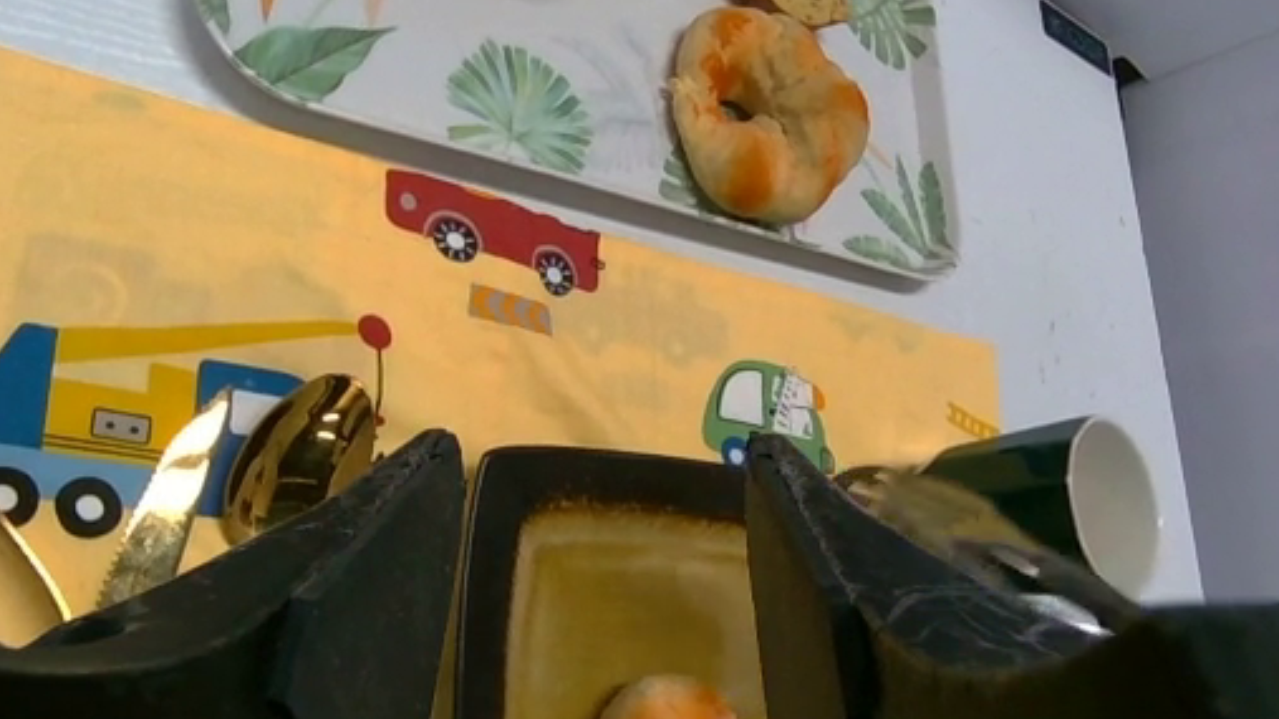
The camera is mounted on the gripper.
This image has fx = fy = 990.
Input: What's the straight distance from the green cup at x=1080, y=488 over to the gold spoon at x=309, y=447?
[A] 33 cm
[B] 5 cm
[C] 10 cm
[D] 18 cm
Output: [A] 33 cm
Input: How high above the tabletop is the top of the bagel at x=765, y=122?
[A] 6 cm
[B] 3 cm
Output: [A] 6 cm
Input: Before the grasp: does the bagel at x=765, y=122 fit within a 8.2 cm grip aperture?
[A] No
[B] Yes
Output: [A] No
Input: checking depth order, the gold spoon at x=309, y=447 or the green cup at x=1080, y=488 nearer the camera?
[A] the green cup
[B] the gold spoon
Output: [B] the gold spoon
